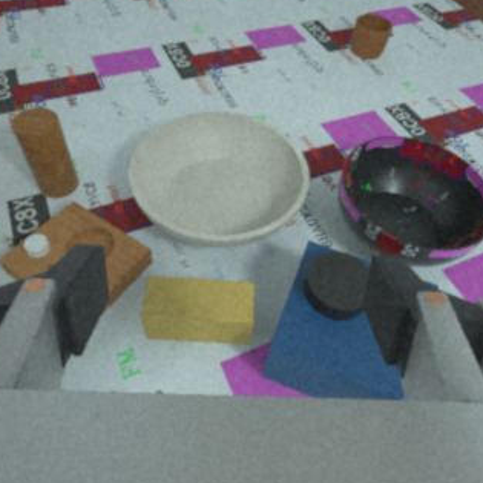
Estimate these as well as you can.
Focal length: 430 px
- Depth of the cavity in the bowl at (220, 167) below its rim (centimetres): 3
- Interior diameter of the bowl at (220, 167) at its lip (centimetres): 12
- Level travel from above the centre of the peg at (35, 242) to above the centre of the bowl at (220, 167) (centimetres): 13
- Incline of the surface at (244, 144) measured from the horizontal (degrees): 50
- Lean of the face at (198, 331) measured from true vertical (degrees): 0
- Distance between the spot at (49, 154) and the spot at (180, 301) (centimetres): 14
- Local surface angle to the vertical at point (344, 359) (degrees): 90
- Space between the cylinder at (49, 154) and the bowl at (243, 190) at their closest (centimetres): 5
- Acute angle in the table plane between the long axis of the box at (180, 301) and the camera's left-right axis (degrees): 2
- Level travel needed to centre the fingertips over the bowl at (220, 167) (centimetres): 15
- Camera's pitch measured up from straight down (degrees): 36
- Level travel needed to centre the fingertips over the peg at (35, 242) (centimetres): 15
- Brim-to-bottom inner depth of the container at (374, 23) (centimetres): 3
